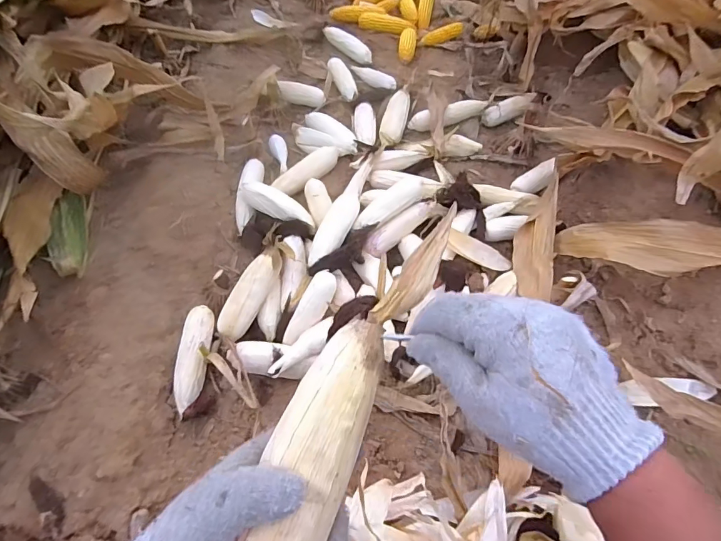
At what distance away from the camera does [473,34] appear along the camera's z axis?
1.43 metres

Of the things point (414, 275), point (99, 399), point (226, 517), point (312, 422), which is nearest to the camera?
point (226, 517)

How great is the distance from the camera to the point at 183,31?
4.370 feet

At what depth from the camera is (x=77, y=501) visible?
0.70 metres

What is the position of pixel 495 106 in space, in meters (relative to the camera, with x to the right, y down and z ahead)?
(0.370, -0.449, 1.208)

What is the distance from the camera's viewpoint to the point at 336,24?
151.6cm

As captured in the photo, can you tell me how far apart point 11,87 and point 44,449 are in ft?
2.47

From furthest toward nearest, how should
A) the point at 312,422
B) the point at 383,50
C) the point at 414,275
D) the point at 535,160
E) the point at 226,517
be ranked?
the point at 383,50
the point at 535,160
the point at 414,275
the point at 312,422
the point at 226,517

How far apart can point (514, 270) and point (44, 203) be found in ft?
3.45

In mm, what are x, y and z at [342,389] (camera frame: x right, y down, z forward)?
(-12, 77, 288)

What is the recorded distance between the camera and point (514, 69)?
1.27 metres

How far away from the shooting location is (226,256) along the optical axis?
38.61 inches

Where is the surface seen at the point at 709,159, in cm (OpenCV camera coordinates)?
(60.0, -19.0, 75.8)

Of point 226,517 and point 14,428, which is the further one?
point 14,428

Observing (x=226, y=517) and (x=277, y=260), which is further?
(x=277, y=260)

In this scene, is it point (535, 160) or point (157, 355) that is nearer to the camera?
point (157, 355)

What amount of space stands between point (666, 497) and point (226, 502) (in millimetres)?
233

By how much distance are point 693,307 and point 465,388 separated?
0.83 meters

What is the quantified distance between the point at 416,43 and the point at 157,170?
3.038ft

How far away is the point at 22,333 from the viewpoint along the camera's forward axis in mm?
890

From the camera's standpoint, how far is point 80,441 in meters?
0.75

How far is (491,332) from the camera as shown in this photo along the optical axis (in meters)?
0.27

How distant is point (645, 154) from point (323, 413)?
847 millimetres
